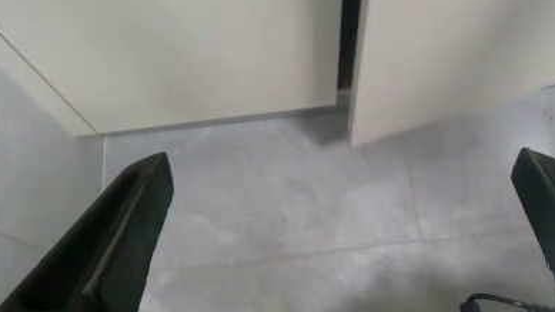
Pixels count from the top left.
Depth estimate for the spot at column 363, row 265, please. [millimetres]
771 mm
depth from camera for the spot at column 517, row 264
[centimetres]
74.7 cm
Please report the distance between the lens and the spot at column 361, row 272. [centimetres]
76.5 cm
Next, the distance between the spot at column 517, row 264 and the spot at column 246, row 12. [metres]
0.591 m
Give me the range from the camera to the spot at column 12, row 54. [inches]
23.3 in
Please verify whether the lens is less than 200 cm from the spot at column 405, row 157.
yep
